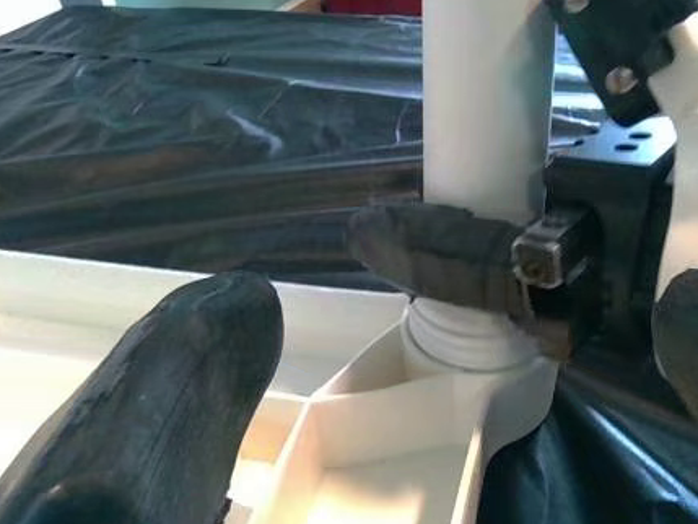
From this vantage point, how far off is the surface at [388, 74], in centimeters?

46.8 cm

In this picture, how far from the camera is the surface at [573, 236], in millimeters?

142 mm

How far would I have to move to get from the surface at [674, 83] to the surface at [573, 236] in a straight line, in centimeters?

3.8 cm

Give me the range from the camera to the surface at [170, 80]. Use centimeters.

49.1 cm

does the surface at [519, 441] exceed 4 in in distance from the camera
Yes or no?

yes

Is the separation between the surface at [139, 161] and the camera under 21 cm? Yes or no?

no

